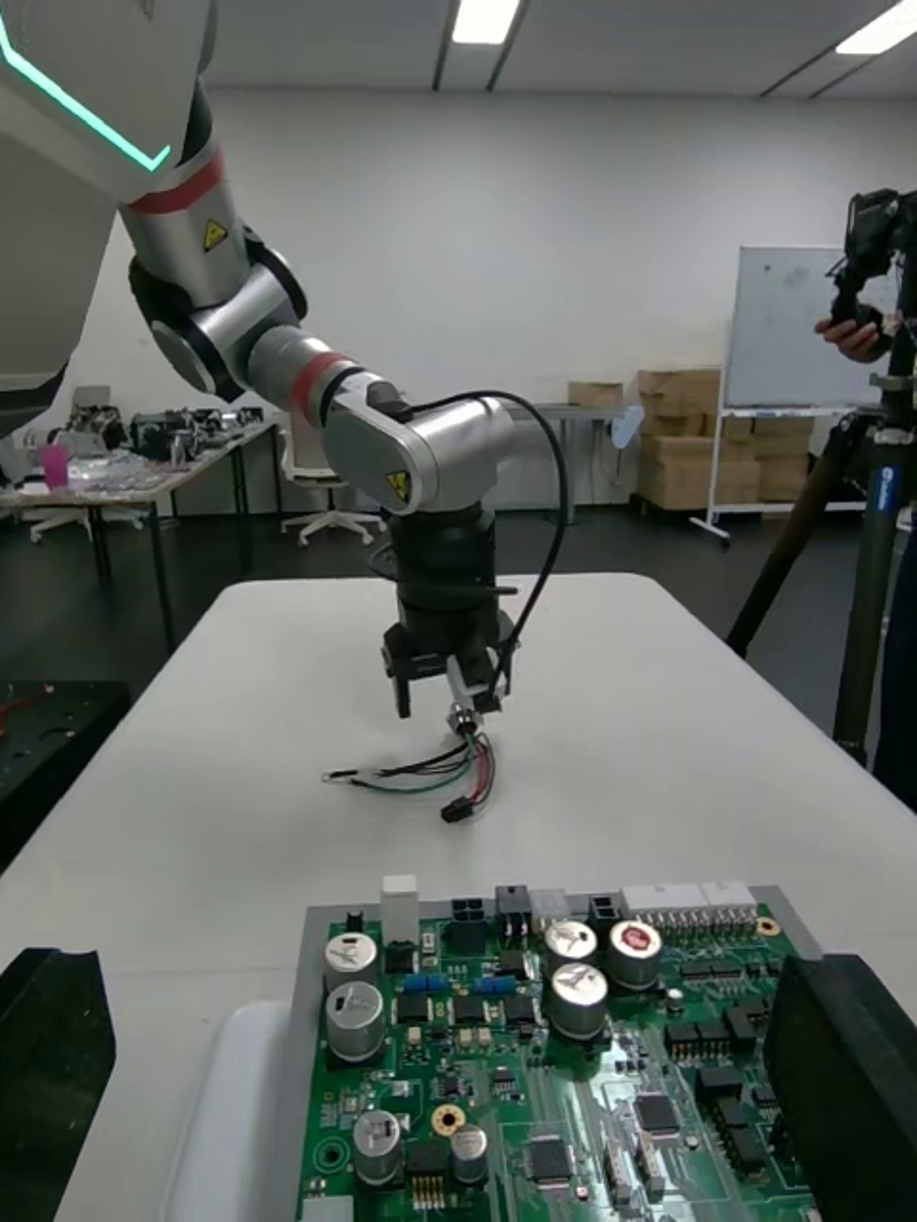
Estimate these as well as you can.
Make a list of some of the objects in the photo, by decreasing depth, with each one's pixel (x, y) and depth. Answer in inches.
cardboard box: [579, 394]; 205.8 in
cardboard box: [782, 480]; 202.8 in
cardboard box: [681, 484]; 201.3 in
cardboard box: [734, 428]; 198.2 in
whiteboard: [776, 358]; 182.8 in
white office chair: [304, 463]; 182.1 in
pink cup: [54, 457]; 94.6 in
black tripod: [881, 224]; 40.3 in
white plastic part: [717, 894]; 11.4 in
white plastic part: [665, 898]; 11.3 in
white plastic part: [547, 905]; 11.2 in
white plastic part: [400, 911]; 10.8 in
green circuit board: [614, 1129]; 8.3 in

